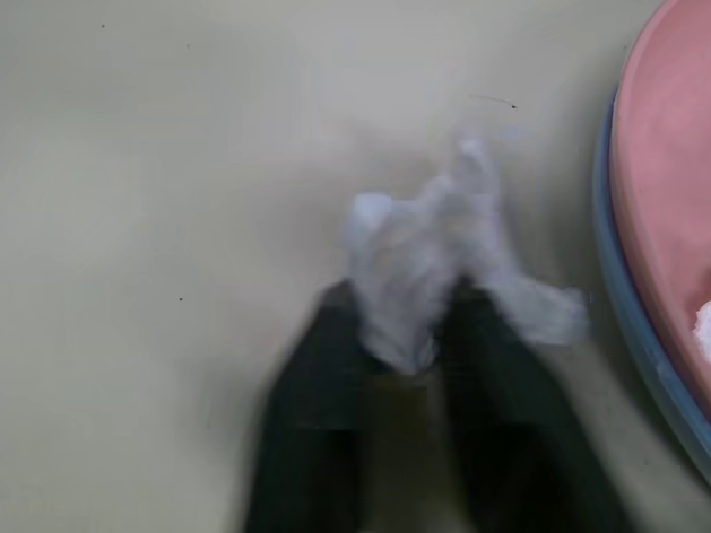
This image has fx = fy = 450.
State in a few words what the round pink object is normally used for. Holding food
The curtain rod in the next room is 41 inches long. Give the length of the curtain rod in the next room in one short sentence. The curtain rod is 41 inches long.
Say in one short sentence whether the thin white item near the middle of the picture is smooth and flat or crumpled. It is crumpled.
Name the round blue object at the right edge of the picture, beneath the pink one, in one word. Plate
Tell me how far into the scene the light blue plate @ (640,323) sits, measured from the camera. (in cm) 7.8 centimetres
